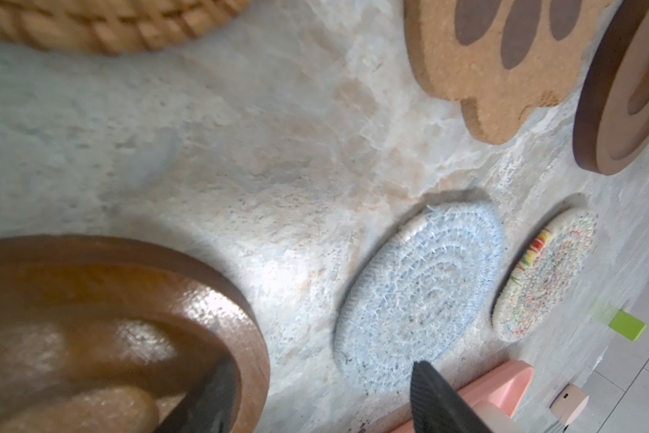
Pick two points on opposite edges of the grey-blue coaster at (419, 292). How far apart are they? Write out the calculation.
Real size ≈ 10.3 cm
Edges: (345, 375), (495, 209)
Size in pixels = √((495 - 345)² + (375 - 209)²) = 224 px
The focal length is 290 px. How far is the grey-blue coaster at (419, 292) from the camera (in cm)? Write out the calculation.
Depth = focal length · real size / size in pixels = 290 · 10.3 / 224 = 13.3 cm
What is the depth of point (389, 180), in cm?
11.3
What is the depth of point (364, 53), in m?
0.088
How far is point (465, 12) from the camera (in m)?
0.092
